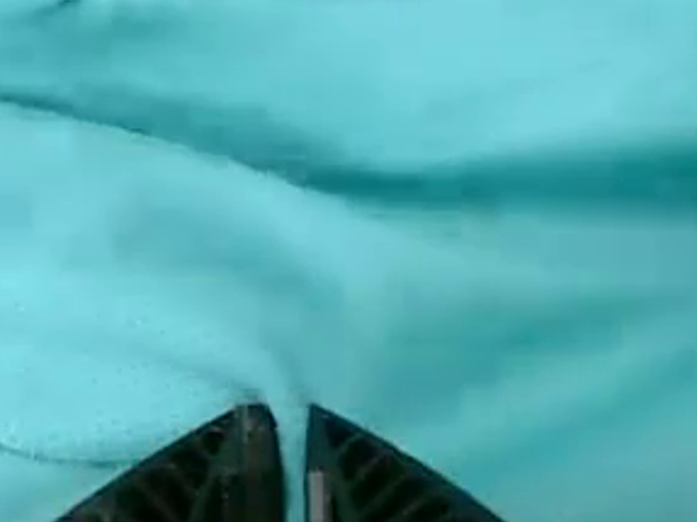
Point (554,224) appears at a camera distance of 5.9 inches.
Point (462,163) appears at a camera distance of 5.8 inches.
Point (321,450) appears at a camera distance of 4.9 inches.
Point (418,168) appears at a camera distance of 5.8 inches.
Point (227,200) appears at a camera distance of 5.8 inches.
